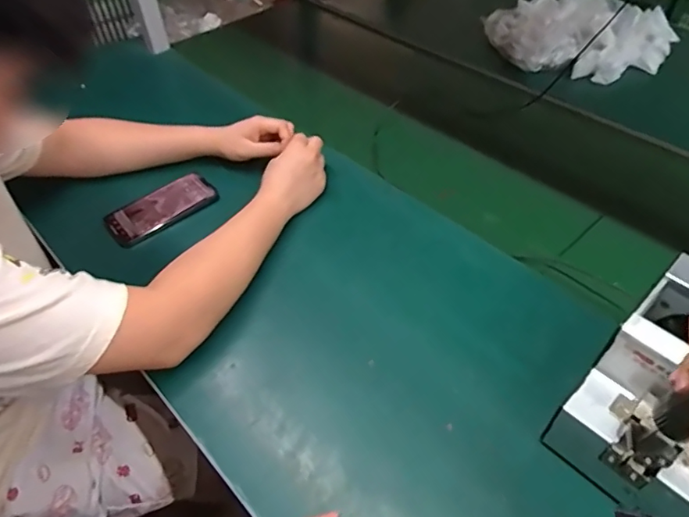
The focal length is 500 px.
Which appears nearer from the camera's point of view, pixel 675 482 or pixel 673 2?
pixel 675 482

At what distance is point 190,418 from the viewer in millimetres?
536

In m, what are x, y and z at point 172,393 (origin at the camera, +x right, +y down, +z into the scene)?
(-0.191, 0.149, 0.559)

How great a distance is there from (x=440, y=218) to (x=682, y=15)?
1.997 meters

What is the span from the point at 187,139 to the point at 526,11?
76.2 cm

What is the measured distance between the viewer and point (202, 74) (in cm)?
118.0

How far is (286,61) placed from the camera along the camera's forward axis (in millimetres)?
1252

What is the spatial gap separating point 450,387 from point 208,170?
0.511 m

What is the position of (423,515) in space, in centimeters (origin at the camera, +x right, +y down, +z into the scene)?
(7.4, 24.0, 47.1)

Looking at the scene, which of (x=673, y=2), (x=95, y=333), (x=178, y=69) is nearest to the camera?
(x=95, y=333)

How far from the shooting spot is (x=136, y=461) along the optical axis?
2.304 ft

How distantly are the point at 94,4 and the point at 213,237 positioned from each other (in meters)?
1.158

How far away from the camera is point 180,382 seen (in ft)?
1.861

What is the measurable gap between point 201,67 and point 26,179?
55.5 centimetres

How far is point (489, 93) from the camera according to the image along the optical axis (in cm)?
119.9

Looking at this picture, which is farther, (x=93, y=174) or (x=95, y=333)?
(x=93, y=174)

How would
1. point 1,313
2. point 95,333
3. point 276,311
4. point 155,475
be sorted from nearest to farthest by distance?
1. point 1,313
2. point 95,333
3. point 276,311
4. point 155,475

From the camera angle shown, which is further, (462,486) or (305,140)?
(305,140)

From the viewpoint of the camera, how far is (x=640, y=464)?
416mm

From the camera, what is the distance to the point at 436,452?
0.508 meters

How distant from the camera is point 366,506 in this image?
1.561 ft

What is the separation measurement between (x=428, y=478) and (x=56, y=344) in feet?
1.239

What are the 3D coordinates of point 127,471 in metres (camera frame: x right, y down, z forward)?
(-0.301, 0.295, 0.699)
